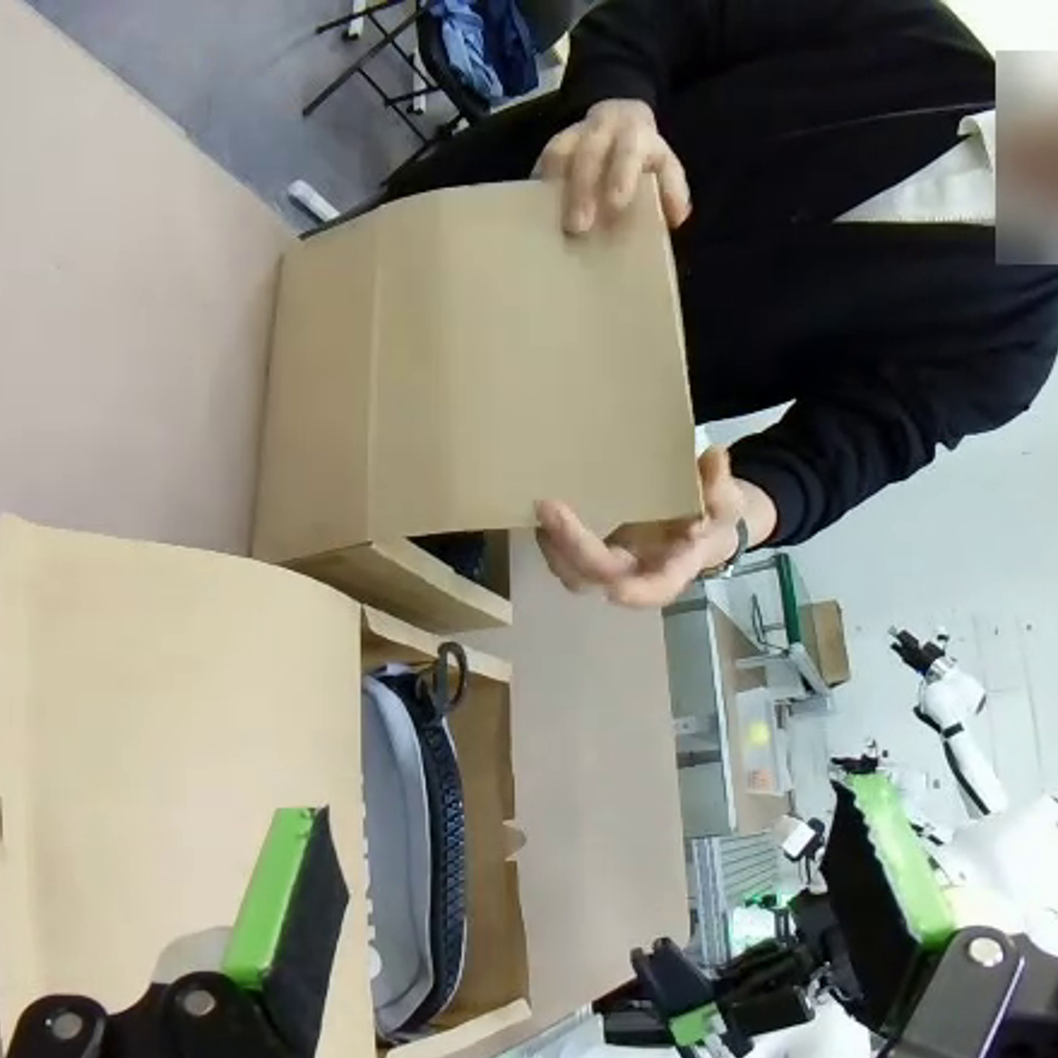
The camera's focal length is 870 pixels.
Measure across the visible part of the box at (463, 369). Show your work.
True size: about 28.8 cm
Opposite edges: (448, 190), (485, 626)
Size in pixels = sqrt((485 - 448)^2 + (626 - 190)^2) = 438 px
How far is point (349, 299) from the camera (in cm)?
50.8
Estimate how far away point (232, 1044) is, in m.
0.082
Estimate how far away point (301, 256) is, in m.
0.540
